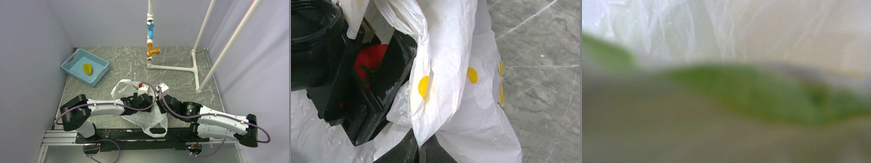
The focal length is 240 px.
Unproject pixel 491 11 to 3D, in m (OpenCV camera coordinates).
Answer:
(0.072, -0.089, 0.313)

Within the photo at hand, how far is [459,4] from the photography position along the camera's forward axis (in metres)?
0.140

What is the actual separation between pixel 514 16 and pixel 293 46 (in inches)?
10.36

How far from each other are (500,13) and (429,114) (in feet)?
0.785

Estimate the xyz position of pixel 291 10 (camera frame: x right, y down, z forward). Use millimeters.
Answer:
(-83, -41, 137)

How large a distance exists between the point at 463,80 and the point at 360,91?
2.96 inches

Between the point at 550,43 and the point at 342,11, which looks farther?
the point at 550,43

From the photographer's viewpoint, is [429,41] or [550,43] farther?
[550,43]

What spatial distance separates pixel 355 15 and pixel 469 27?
0.064 meters

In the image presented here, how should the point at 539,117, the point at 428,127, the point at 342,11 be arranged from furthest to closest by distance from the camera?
the point at 539,117 → the point at 342,11 → the point at 428,127

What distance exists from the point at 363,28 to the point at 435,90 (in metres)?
0.058

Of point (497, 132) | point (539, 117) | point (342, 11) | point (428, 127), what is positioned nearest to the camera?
point (428, 127)

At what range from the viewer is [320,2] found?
5.42 inches

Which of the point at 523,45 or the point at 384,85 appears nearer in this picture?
the point at 384,85

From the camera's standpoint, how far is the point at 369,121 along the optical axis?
6.48 inches

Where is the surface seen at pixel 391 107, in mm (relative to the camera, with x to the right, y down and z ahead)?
(-30, 18, 161)

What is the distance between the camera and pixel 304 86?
0.150 metres

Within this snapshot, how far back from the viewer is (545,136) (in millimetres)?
290

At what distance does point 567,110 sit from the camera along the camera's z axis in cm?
29.4

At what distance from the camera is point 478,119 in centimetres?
15.8

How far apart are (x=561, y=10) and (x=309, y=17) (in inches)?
11.67

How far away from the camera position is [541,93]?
29.7 cm

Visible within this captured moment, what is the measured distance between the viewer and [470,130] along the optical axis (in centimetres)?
15.8
